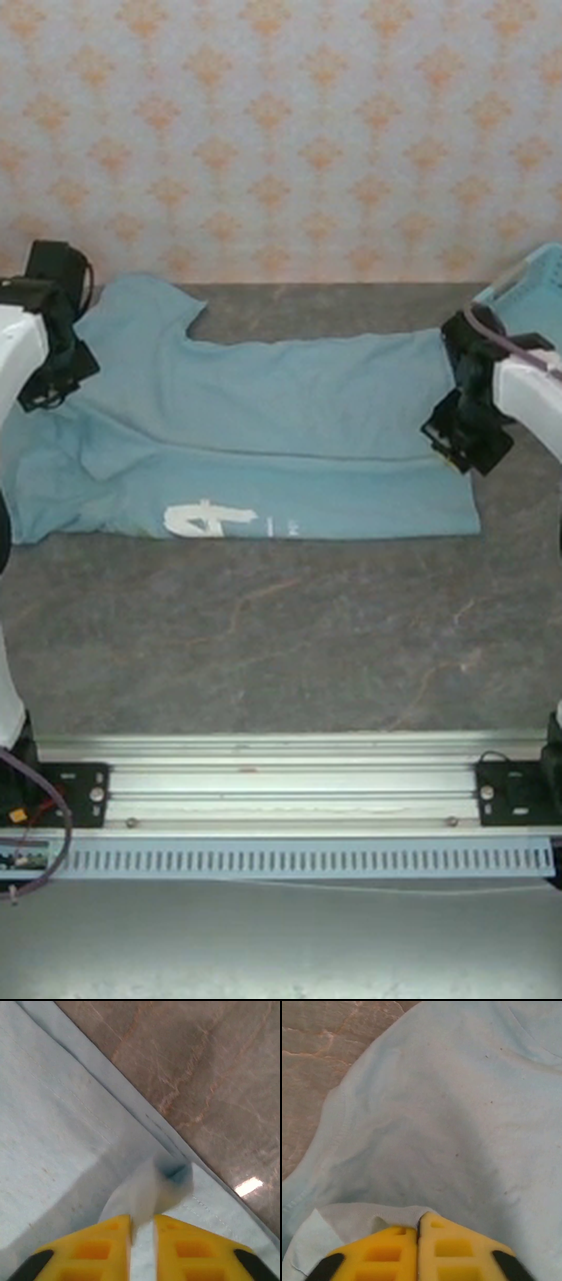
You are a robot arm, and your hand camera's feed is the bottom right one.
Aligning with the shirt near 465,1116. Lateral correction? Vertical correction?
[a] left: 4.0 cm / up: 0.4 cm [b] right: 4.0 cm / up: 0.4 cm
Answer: [b] right: 4.0 cm / up: 0.4 cm
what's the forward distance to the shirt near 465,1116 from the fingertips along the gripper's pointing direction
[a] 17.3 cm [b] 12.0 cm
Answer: [b] 12.0 cm
